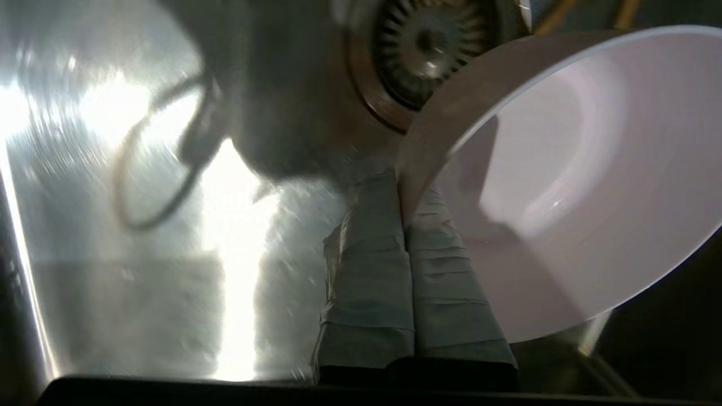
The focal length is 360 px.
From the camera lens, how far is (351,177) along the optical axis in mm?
285

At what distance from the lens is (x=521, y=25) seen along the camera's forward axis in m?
0.25

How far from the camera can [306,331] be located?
0.32m

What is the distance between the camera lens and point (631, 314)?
34.2cm

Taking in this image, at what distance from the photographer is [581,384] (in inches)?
14.15

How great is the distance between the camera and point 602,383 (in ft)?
1.15

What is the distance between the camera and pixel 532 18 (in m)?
0.25
